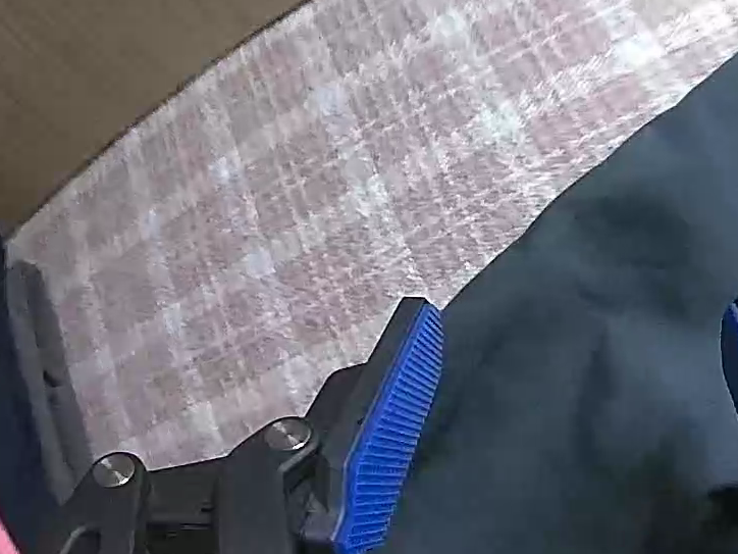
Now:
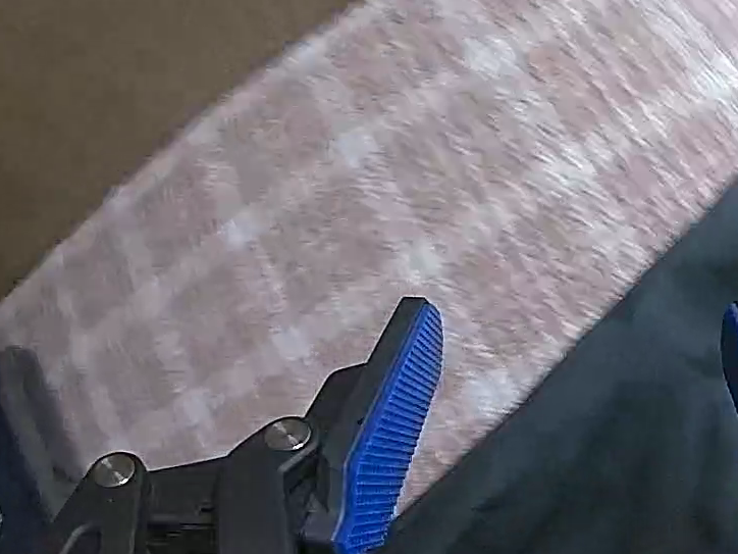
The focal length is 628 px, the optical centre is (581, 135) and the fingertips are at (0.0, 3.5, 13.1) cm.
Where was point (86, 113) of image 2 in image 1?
[103, 64]
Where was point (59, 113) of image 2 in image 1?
[84, 55]
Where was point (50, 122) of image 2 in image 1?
[75, 63]
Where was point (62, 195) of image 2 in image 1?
[82, 133]
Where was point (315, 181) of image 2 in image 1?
[293, 125]
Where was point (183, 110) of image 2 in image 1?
[192, 64]
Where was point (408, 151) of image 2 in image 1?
[371, 102]
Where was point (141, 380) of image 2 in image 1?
[131, 295]
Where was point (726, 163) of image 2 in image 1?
[637, 120]
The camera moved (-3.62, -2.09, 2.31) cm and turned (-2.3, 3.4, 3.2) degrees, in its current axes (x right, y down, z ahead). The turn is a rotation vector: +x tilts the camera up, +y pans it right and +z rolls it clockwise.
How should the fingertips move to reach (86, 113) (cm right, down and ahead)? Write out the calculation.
Same point in image 1: (103, 64)
Lens distortion: too large to triangulate
Depth ≈ 16.8 cm
Right of the camera ≈ -17.2 cm
Down from the camera ≈ -0.7 cm
From the fingertips = (right, down, depth) - fingertips = (-17.2, -0.7, 16.8) - (0.0, 3.5, 13.1) = (-17.2, -4.2, 3.7) cm
Would closing now pinch that exact spot? no
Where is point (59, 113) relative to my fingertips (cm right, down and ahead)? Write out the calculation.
Same point in image 1: (84, 55)
Lens distortion: too large to triangulate
Depth ≈ 16.0 cm
Right of the camera ≈ -17.9 cm
Down from the camera ≈ -0.7 cm
From the fingertips = (right, down, depth) - fingertips = (-17.9, -0.7, 16.0) - (0.0, 3.5, 13.1) = (-17.9, -4.2, 2.9) cm
Would closing now pinch that exact spot? no
